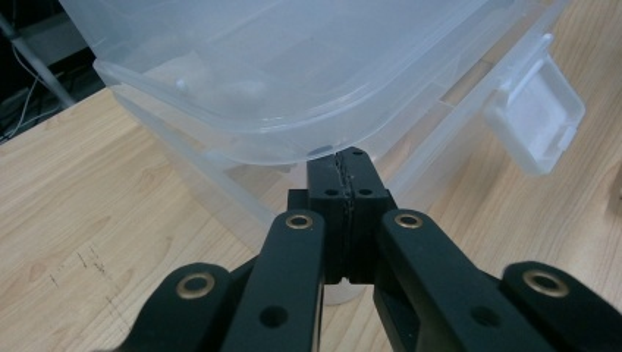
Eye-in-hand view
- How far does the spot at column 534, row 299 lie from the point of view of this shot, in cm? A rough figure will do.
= 5
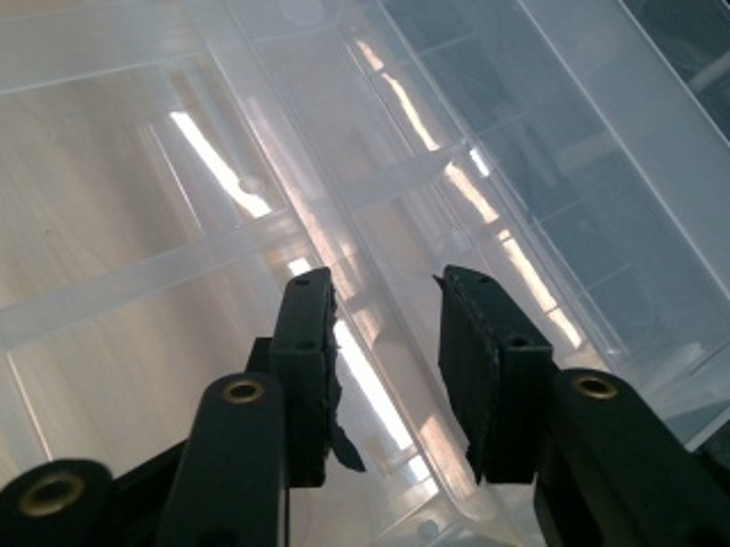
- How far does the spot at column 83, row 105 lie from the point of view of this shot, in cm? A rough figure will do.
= 29
